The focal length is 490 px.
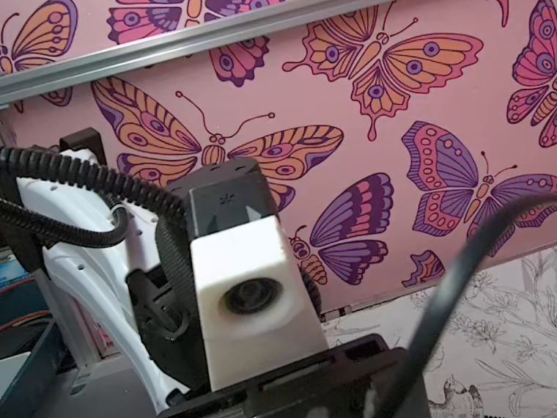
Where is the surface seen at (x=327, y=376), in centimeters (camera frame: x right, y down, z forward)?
(2.1, 6.2, 20.7)

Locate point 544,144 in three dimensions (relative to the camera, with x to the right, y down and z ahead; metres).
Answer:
(0.402, -0.091, 0.693)

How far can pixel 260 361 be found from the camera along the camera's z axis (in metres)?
0.214

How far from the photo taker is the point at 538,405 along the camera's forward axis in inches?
18.95

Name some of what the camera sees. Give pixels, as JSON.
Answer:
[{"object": "black cable", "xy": [423, 337]}]

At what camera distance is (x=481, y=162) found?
702 mm

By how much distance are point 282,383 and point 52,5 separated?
1.893 feet

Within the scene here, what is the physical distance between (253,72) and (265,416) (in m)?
0.512

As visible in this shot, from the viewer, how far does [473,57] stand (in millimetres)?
643

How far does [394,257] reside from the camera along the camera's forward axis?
759 millimetres

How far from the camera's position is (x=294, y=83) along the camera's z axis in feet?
2.150

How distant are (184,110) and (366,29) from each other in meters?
0.260

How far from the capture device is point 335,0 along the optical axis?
0.591 m

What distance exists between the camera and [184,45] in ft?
2.022

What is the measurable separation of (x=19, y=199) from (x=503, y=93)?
0.595 m

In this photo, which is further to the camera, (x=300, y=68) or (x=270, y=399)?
(x=300, y=68)

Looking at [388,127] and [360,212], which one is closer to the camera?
[388,127]
